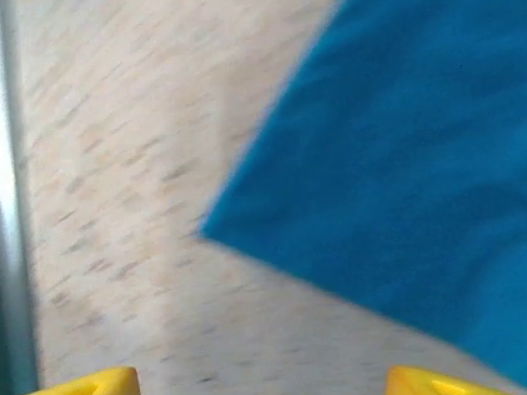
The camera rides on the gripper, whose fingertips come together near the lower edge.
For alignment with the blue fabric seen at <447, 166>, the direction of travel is right.
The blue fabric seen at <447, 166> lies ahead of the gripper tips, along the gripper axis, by 3.3 in.
